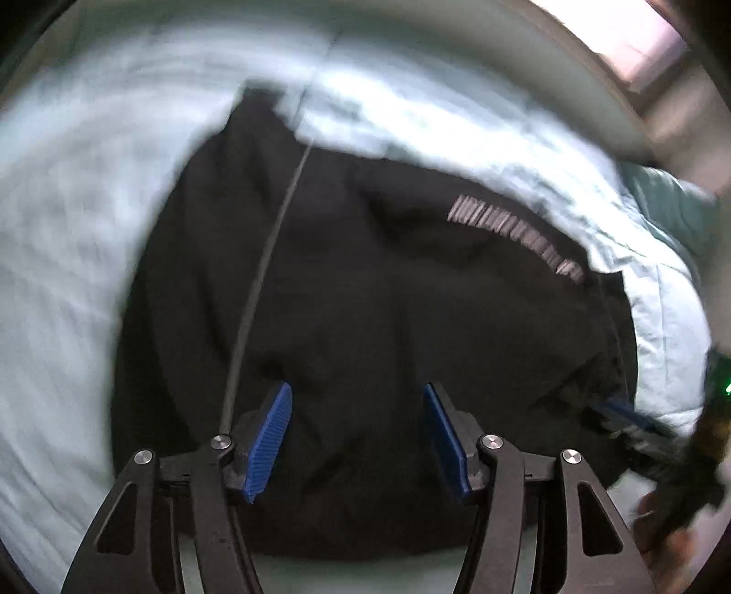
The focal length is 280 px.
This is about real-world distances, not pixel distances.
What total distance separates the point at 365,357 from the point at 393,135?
27.3 cm

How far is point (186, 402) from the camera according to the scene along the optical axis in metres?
0.122

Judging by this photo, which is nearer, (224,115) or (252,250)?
(252,250)

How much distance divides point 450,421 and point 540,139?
0.556 m

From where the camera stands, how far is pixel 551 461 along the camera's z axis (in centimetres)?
6.4

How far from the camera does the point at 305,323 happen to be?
0.494ft

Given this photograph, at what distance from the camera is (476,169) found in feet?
1.050

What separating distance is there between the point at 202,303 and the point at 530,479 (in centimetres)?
16.9

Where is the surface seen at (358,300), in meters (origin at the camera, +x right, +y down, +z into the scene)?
(-0.001, -0.006, 0.161)

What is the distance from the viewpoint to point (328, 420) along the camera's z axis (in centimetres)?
13.4

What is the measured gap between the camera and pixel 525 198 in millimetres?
339

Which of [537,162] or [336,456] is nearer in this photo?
[336,456]

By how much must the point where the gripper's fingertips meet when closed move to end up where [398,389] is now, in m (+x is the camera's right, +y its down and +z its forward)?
(0.020, 0.007, 0.015)

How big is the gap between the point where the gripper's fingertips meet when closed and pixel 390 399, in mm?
23

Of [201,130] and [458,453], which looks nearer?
[458,453]

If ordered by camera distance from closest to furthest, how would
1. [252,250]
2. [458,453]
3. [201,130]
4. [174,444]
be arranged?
[458,453], [174,444], [252,250], [201,130]

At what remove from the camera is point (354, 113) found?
27.8cm

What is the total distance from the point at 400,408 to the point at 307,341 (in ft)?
0.199

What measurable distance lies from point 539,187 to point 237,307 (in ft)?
1.498

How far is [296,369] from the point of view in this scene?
14.1cm

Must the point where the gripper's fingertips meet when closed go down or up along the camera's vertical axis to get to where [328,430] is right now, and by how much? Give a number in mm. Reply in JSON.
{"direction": "down", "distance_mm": 25}

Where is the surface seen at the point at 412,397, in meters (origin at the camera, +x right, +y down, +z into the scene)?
(0.028, 0.046, 0.144)

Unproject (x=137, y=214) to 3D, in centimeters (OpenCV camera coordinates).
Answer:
(-19.3, -8.3, 17.7)

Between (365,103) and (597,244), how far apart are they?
443 mm

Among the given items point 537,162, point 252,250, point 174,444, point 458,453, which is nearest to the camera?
point 458,453

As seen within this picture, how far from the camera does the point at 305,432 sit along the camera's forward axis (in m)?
0.130

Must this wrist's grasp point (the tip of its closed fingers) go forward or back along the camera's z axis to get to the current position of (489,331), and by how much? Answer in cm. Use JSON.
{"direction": "forward", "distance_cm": 3.1}
